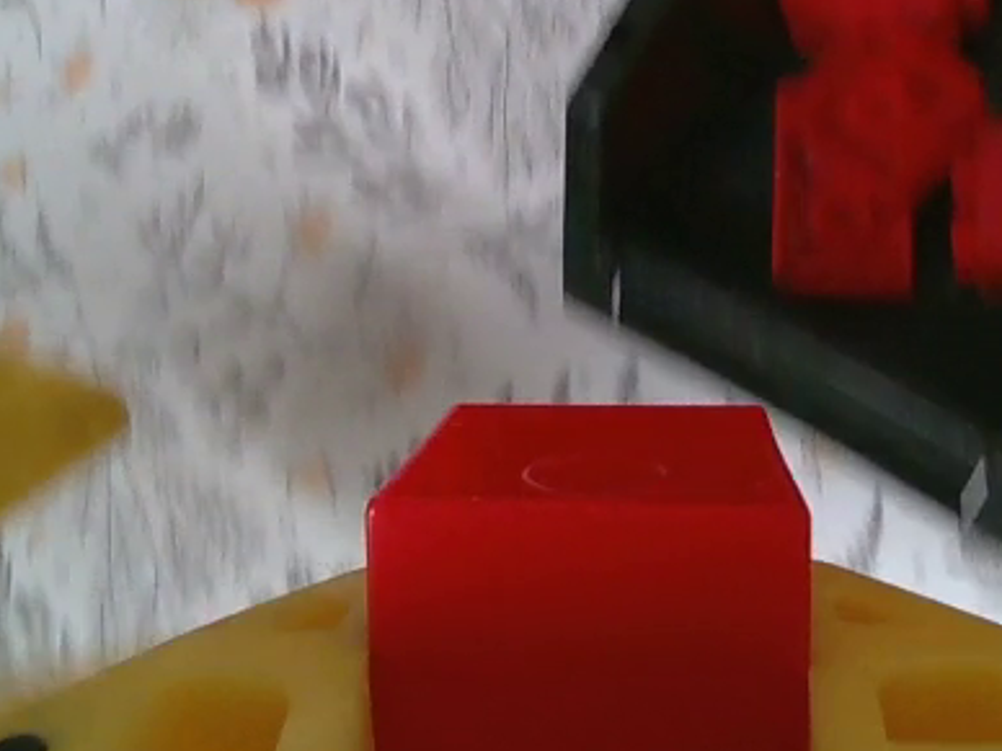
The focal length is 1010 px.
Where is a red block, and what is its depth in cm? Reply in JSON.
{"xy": [592, 574], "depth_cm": 6.4}
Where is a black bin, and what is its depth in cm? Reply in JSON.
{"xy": [688, 166], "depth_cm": 25.7}
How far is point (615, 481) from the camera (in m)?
0.070
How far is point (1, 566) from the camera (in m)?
0.339
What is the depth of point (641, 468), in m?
0.073
